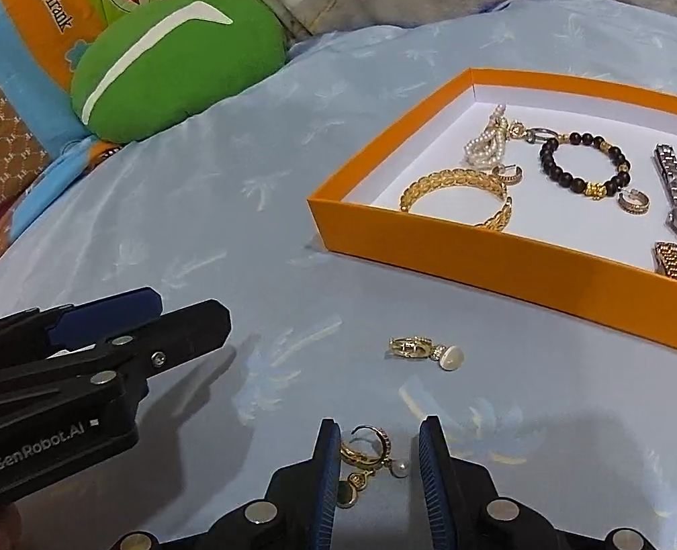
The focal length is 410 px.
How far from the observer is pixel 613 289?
0.120m

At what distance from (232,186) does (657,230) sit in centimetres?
28.4

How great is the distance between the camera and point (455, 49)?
0.397 metres

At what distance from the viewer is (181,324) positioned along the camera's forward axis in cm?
13.7

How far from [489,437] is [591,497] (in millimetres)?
38

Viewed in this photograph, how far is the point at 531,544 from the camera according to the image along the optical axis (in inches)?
2.25

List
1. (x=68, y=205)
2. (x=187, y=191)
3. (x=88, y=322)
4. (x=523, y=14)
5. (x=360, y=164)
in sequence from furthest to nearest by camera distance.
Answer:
(x=68, y=205) > (x=523, y=14) > (x=187, y=191) > (x=360, y=164) > (x=88, y=322)

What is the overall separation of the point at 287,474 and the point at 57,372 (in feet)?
0.227

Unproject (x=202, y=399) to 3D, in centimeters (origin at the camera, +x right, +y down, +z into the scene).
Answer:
(-5.8, 5.1, 16.3)

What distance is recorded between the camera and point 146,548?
6.0cm

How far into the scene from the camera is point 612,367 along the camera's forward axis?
0.119 meters

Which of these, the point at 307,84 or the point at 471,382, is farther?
the point at 307,84

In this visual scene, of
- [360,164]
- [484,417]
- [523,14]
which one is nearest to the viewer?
[484,417]

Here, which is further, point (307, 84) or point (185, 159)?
point (307, 84)

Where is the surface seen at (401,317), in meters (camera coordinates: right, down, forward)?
(0.025, 0.017, 0.165)

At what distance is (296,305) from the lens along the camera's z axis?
0.188 meters

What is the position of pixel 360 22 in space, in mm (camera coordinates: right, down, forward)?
(23, -379, 539)

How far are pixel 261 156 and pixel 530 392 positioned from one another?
0.288 m

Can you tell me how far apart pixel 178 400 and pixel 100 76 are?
60.2cm

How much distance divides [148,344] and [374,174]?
15.3cm

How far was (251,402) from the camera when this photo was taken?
0.154m

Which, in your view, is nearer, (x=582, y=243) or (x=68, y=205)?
(x=582, y=243)

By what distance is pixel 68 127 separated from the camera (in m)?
0.544
